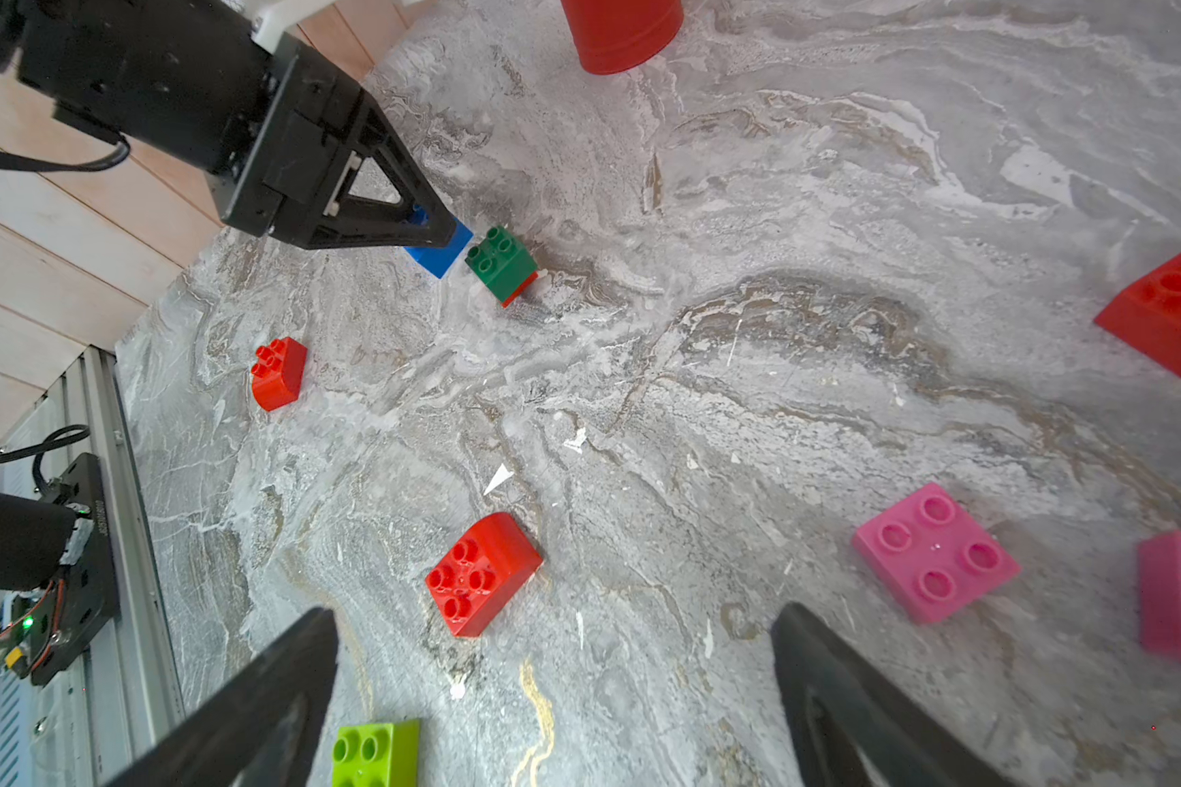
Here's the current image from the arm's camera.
1. is the pink brick located at (935, 551) thinner than 80mm across
yes
2. Which is further into the scene, the loose red brick located at (483, 576) or the pink brick located at (935, 551)?
the loose red brick
3. Measure the straight-line distance from the pink brick located at (935, 551) to the lime green brick located at (376, 751).
232mm
